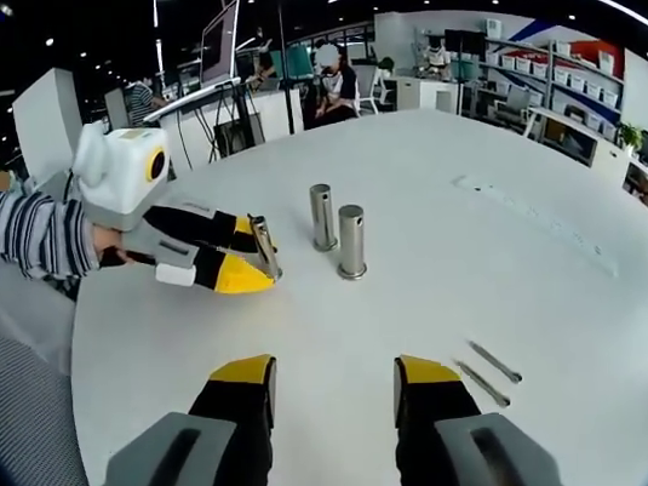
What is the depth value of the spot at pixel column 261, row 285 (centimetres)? It's roughly 20.2 cm from the lens.
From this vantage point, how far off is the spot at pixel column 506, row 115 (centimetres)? The camera is 316.4 cm from the spot at pixel column 506, row 115.
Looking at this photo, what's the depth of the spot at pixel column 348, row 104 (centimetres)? Maybe 221.6 cm.
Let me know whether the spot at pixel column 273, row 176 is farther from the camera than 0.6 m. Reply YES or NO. NO
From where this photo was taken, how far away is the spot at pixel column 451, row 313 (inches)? The depth is 7.3 in.
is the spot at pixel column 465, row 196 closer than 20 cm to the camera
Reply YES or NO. NO
